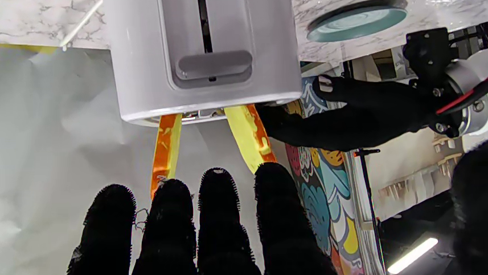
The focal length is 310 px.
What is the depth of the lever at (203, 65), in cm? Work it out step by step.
Physical span ≈ 4.6 cm
Endpoints: (175, 69), (252, 60)
Span in pixels = √((252 − 175)² + (69 − 60)²) = 78 px
Distance = focal length × physical span / span in pixels = 310 × 4.6 / 78 = 18.3 cm
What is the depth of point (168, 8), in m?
0.196
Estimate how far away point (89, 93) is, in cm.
87.4
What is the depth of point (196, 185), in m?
0.931
